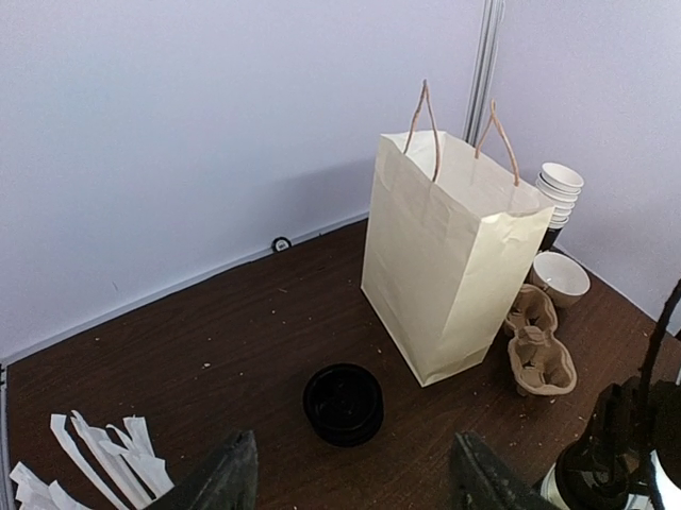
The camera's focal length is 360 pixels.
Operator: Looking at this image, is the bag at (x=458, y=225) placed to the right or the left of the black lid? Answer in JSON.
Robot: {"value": "right"}
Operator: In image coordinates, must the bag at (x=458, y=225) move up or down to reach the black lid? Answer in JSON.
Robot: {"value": "down"}
